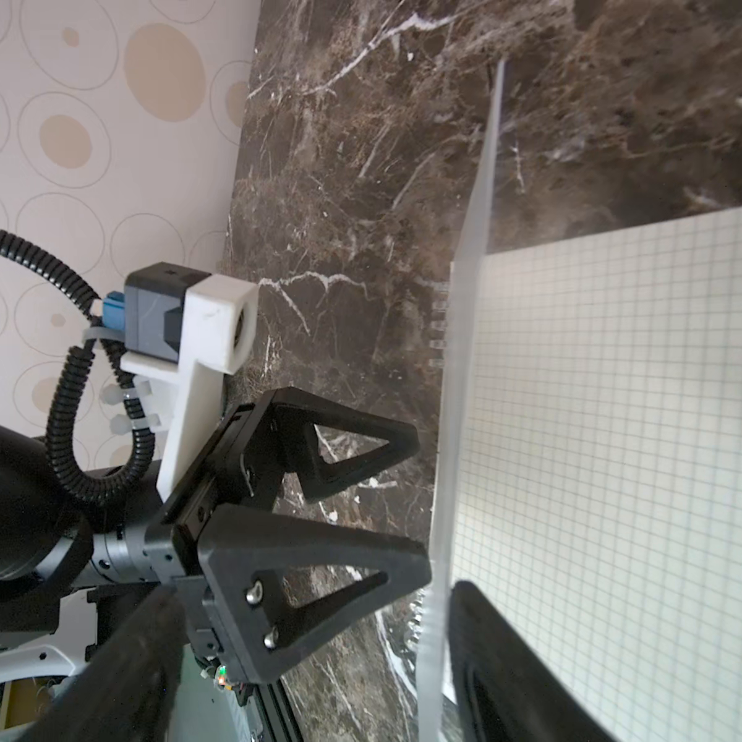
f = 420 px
[request] How far off are the gripper fingertips from the larger white lined notebook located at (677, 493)?
a: 70 mm b: 131 mm
[reply] b
